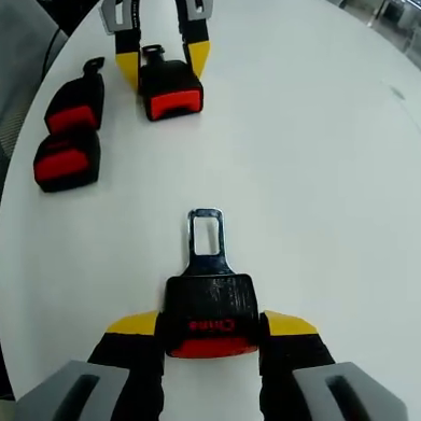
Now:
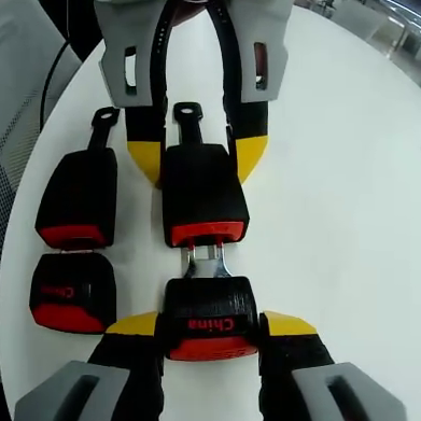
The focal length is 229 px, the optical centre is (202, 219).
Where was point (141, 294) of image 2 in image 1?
[120, 151]
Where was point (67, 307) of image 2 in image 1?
[64, 151]
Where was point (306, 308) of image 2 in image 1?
[254, 154]
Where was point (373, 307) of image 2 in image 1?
[325, 164]
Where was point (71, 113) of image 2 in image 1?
[63, 68]
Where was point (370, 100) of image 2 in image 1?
[324, 38]
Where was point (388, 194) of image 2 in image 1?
[335, 95]
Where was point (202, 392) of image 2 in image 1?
[169, 216]
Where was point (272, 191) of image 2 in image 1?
[221, 87]
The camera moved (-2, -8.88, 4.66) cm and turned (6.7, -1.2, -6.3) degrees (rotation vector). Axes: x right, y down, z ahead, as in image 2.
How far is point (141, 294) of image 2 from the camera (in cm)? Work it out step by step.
Same point in image 1: (120, 151)
Lens distortion: too large to triangulate
Estimated depth: about 13.4 cm
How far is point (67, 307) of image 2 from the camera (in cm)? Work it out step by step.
Same point in image 1: (64, 151)
Lens distortion: too large to triangulate
Estimated depth: about 9.8 cm
